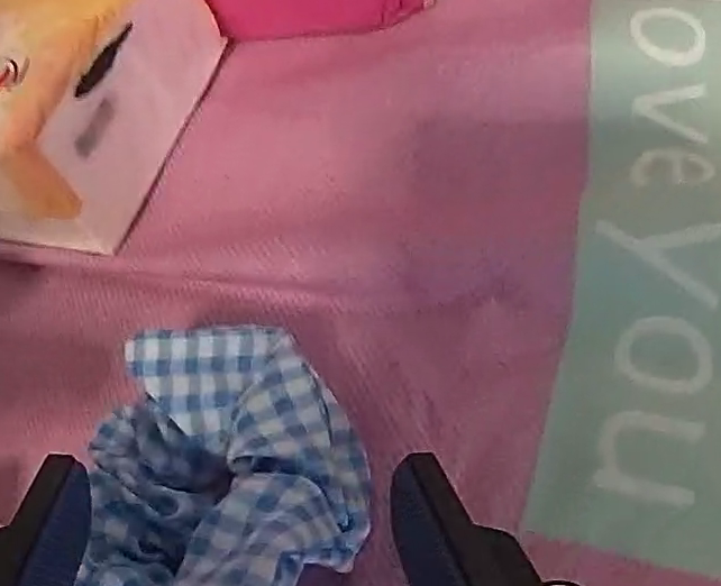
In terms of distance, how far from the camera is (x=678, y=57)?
0.16 meters

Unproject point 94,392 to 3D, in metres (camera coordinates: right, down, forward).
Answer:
(-0.066, 0.025, 0.164)

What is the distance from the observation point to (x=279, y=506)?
107mm

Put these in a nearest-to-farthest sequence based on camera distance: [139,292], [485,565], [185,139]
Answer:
[485,565] < [139,292] < [185,139]

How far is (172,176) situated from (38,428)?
0.08 metres

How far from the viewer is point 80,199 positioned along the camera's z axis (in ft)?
0.55

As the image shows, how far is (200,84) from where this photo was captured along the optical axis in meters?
0.21

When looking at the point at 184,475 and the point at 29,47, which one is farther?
the point at 29,47

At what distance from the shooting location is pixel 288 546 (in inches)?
3.95

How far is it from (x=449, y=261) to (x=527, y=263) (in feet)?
0.06

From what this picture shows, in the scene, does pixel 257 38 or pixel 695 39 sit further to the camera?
pixel 257 38

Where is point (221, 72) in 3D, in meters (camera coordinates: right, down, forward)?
(-0.045, -0.074, 0.219)

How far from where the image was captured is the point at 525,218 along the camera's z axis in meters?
0.15

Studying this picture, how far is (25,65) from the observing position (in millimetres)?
156

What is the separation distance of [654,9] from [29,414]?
0.20 metres

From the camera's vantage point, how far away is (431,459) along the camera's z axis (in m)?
0.11

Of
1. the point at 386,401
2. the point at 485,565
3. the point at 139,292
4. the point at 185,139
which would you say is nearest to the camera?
the point at 485,565

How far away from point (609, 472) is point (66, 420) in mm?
128

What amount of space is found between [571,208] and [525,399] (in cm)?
4.5

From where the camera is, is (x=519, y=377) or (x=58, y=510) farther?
(x=519, y=377)

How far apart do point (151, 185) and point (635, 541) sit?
0.16m

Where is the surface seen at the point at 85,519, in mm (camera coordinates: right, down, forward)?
(-45, 38, 104)

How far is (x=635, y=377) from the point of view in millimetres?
130
